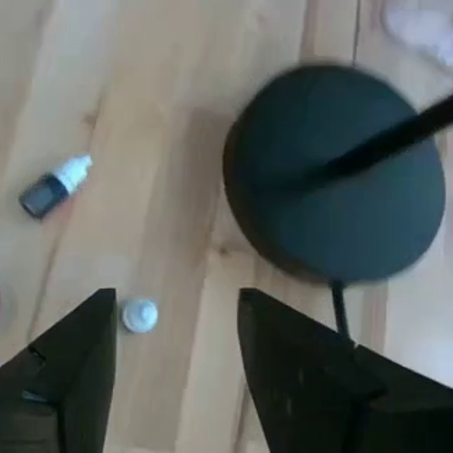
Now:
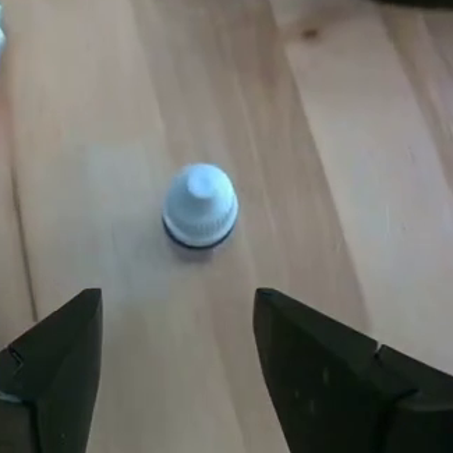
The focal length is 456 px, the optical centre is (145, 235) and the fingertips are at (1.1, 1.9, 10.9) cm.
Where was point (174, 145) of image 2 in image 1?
[139, 270]
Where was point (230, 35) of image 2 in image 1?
[188, 232]
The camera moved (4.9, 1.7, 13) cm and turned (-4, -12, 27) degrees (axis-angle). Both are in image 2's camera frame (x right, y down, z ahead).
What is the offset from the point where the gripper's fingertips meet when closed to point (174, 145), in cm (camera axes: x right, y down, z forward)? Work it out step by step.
In image 1: (139, 270)
Lens distortion: small
With the camera's turn undone = (139, 270) rotated by (4, 12, -27) degrees = (242, 216)
Shift in y = 216 - 145 = 71 px
Pixels from centre = 216 - 235 = -19 px
Depth = (focal length × move down - pixels from centre × move ahead) / shift = (456 × 1.7 - (-19) × 13) / 71 = (775.2 - (-247)) / 71 = 1022.2 / 71 = 14.4 cm
Right of the camera = (x - centre x) × depth / focal length = (174 - 145) × 14.4 / 456 = 0.9 cm
Down from the camera = (y - centre y) × depth / focal length = (145 - 235) × 14.4 / 456 = -2.8 cm
From the fingertips = (right, down, depth) - fingertips = (0.9, -2.8, 14.4) - (1.1, 1.9, 10.9) = (-0.2, -4.7, 3.5) cm
Between the fingers? no
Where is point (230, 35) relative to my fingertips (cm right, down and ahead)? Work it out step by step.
In image 1: (188, 232)
Lens distortion: small
With the camera's turn undone = (188, 232) rotated by (4, 12, -27) degrees = (271, 157)
Shift in y = 157 - 35 = 122 px
Pixels from centre = 157 - 235 = -78 px
Depth = (focal length × move down - pixels from centre × move ahead) / shift = (456 × 1.7 - (-78) × 13) / 122 = (775.2 - (-1014)) / 122 = 1789.2 / 122 = 14.7 cm
Right of the camera = (x - centre x) × depth / focal length = (230 - 145) × 14.7 / 456 = 2.7 cm
Down from the camera = (y - centre y) × depth / focal length = (35 - 235) × 14.7 / 456 = -6.4 cm
From the fingertips = (right, down, depth) - fingertips = (2.7, -6.4, 14.7) - (1.1, 1.9, 10.9) = (1.6, -8.3, 3.8) cm
Between the fingers? no
